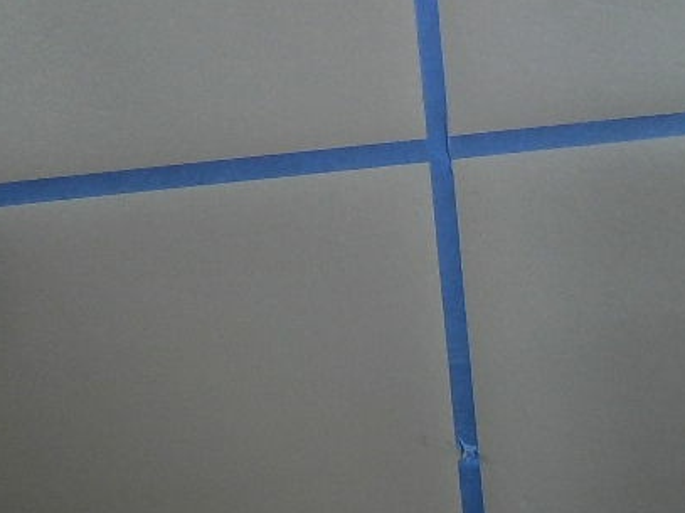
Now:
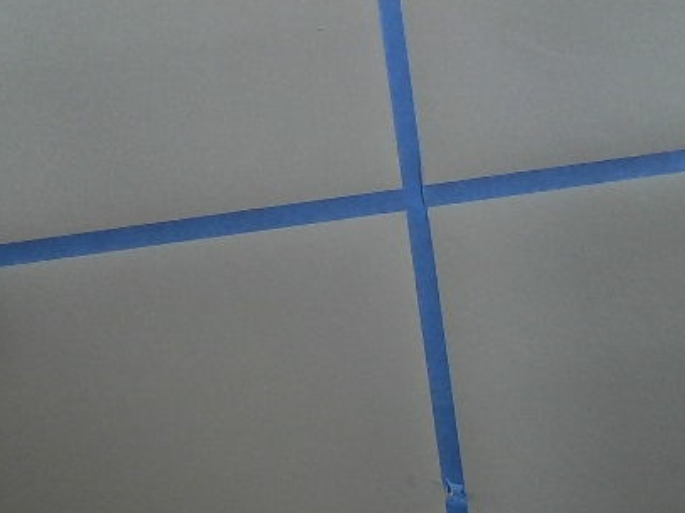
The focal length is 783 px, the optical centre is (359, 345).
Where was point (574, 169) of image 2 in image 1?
[605, 124]
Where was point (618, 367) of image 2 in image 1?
[640, 331]
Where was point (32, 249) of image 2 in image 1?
[41, 188]
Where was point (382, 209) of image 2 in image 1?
[405, 159]
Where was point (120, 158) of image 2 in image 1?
[134, 96]
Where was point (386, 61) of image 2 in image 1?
[414, 4]
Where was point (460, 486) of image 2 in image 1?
[473, 447]
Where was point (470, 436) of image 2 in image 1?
[486, 397]
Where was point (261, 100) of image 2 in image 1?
[283, 40]
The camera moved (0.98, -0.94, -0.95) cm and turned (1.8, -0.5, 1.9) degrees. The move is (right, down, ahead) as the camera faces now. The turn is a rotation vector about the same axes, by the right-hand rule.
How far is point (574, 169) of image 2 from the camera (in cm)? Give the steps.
In image 1: (605, 124)
Lens distortion: small
Without the rotation = (605, 124) rotated by (-1.8, 0.5, -1.9) degrees = (603, 142)
Disparity in x = 603 - 574 = 29 px
Pixels from centre = 603 - 359 = 244 px
Depth = (focal length * move right - pixels from centre * move ahead) / disparity = (783 * 0.98 - 244 * (-0.95)) / 29 = (767.34 - (-231.8)) / 29 = 999.14 / 29 = 34.5 cm
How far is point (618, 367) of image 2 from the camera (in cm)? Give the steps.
In image 1: (640, 331)
Lens distortion: small
Without the rotation = (640, 331) rotated by (-1.8, 0.5, -1.9) degrees = (647, 346)
Disparity in x = 647 - 618 = 29 px
Pixels from centre = 647 - 359 = 288 px
Depth = (focal length * move right - pixels from centre * move ahead) / disparity = (783 * 0.98 - 288 * (-0.95)) / 29 = (767.34 - (-273.6)) / 29 = 1040.94 / 29 = 35.9 cm
